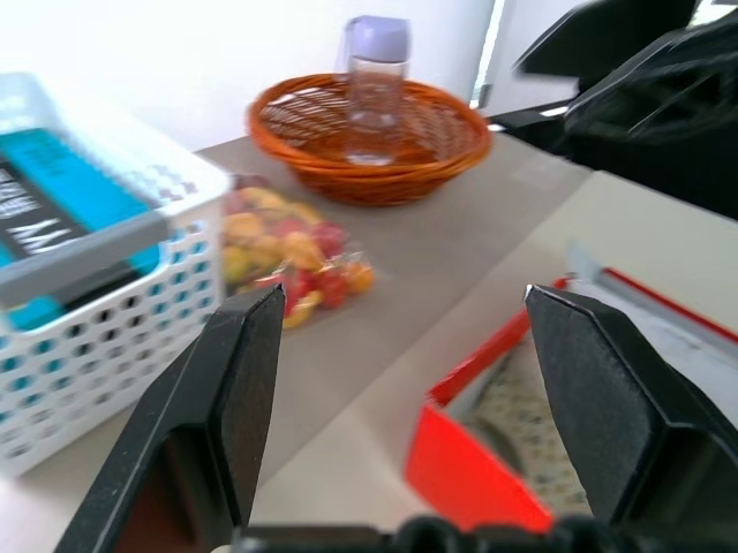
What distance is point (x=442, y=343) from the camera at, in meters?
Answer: 0.324
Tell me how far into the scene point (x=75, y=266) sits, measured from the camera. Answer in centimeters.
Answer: 17.4
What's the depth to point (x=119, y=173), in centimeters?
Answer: 29.9
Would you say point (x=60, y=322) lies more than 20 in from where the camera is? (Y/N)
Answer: N
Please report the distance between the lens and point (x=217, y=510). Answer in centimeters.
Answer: 6.6
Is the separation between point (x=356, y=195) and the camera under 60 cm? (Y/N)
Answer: Y
